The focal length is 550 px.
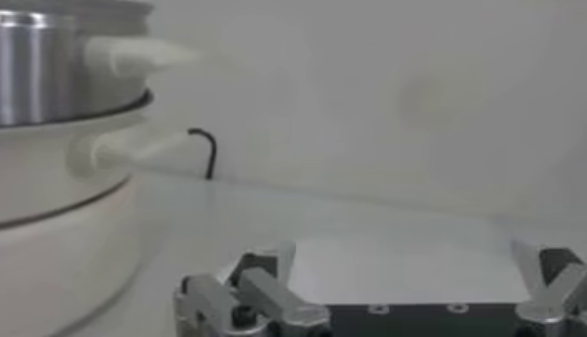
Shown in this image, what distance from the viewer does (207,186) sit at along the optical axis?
0.69m

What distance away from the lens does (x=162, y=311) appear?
0.43 meters

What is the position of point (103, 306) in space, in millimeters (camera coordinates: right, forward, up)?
(-136, 438, -100)

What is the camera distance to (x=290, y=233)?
0.57 m

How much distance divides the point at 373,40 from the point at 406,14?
0.162 feet

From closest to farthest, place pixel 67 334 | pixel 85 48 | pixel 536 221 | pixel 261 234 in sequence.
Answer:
pixel 85 48 < pixel 67 334 < pixel 261 234 < pixel 536 221

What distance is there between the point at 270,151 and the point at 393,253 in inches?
8.57

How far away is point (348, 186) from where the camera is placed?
2.220ft

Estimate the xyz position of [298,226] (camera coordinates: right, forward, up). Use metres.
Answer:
(0.007, 0.593, -0.060)

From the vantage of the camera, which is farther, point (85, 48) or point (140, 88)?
point (140, 88)

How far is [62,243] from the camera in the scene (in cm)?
37.0

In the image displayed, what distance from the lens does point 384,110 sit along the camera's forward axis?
647mm

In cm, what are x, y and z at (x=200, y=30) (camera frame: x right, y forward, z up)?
(-11.1, 68.4, 16.8)

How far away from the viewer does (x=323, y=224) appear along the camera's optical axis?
1.958 ft

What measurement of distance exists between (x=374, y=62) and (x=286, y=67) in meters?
0.10

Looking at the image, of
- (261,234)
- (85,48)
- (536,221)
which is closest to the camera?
(85,48)

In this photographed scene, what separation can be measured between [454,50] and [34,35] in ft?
1.45

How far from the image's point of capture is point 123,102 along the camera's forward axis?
38.8 cm

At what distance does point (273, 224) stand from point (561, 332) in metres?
0.46

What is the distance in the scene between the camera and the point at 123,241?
0.42 meters

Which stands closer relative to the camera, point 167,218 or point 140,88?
point 140,88

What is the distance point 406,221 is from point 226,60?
0.28 m

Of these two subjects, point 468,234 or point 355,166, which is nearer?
point 468,234
